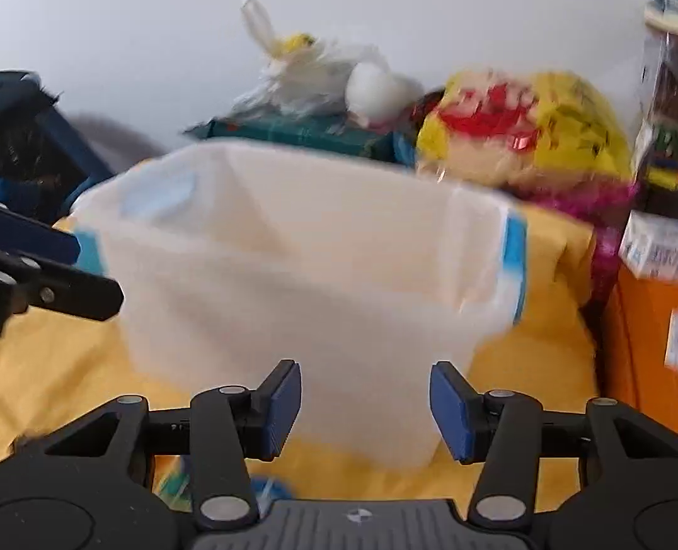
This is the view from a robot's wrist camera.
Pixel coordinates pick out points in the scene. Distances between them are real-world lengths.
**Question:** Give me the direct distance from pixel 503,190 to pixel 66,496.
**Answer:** 489 mm

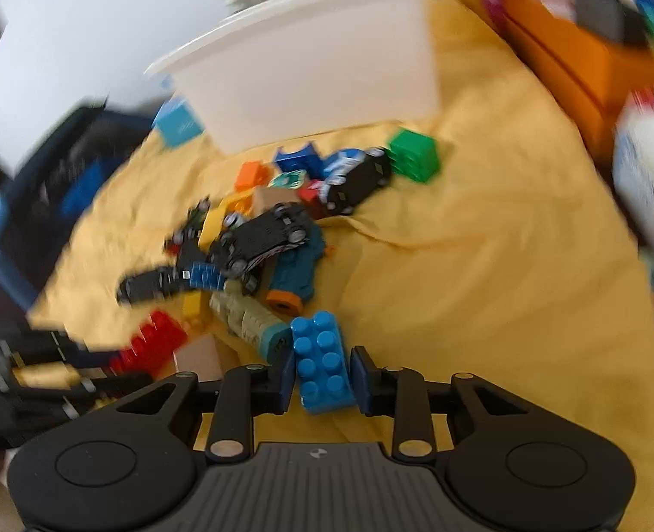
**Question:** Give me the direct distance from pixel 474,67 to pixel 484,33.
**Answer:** 79 mm

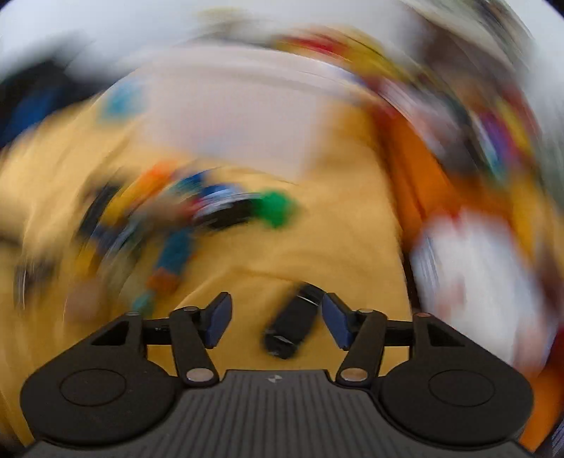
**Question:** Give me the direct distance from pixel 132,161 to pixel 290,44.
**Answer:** 398 mm

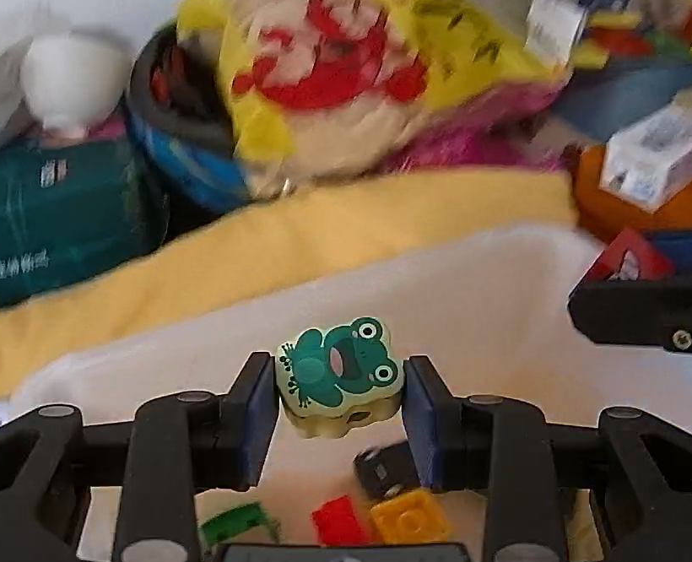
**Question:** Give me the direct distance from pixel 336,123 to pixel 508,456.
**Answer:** 341 mm

